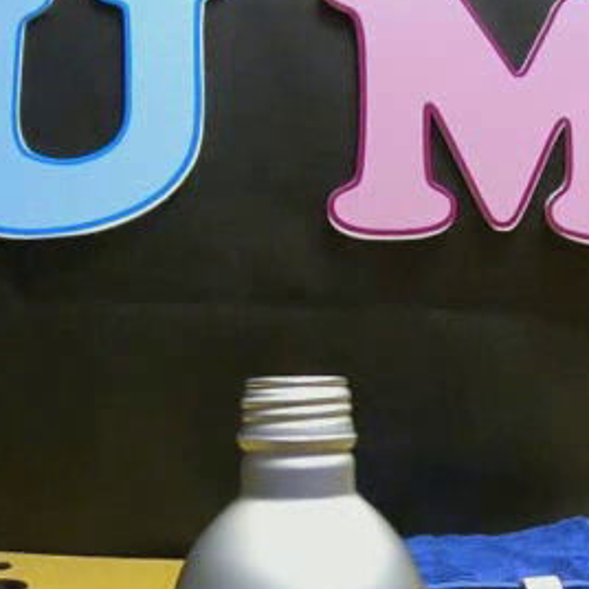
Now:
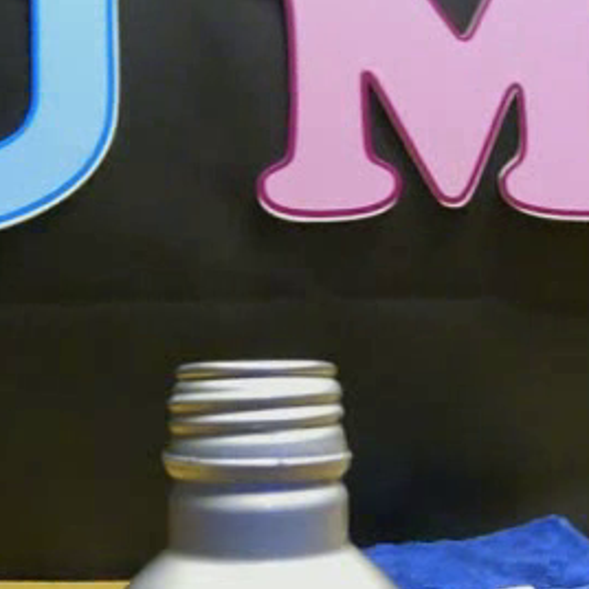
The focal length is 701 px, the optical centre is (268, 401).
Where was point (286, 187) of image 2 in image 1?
[353, 207]
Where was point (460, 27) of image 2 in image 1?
[515, 63]
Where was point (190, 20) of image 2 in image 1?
[269, 47]
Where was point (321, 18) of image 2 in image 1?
[390, 52]
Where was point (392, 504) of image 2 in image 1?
[432, 495]
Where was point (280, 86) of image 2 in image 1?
[351, 114]
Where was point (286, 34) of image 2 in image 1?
[357, 65]
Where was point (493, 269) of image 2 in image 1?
[537, 288]
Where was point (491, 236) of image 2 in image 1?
[536, 258]
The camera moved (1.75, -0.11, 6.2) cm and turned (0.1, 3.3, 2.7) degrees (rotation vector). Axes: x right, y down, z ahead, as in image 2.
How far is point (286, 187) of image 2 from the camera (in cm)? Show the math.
Same point in image 1: (353, 207)
Lens distortion: too large to triangulate
Depth ~ 53.9 cm
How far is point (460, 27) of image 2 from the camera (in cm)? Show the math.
Same point in image 1: (515, 63)
Lens distortion: too large to triangulate
Depth ~ 51.5 cm
